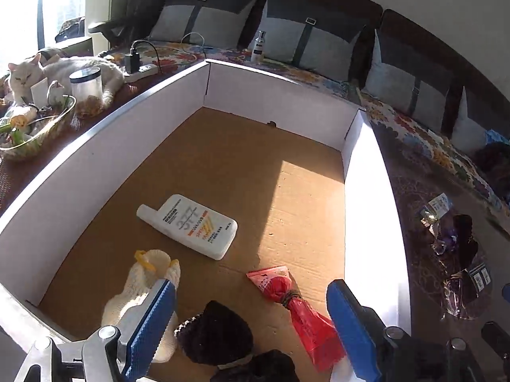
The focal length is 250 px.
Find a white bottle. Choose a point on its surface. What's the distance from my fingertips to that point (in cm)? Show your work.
Where the fingertips would meet: pixel (248, 282), depth ~ 13.1 cm
White bottle: pixel (188, 226), depth ~ 25.0 cm
Ahead = object depth - fingertip depth = 25.0 - 13.1 = 11.9 cm
Right of the fingertips ~ -6.3 cm
Down from the fingertips ~ -2.6 cm
Total distance = sqrt(ahead**2 + right**2 + down**2) = sqrt(11.9**2 + (-6.3)**2 + (-2.6)**2) = 13.7 cm
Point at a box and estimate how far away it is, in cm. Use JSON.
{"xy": [95, 149], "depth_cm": 20.7}
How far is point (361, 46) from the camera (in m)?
1.043
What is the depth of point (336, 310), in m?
0.098
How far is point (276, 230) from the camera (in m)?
0.291
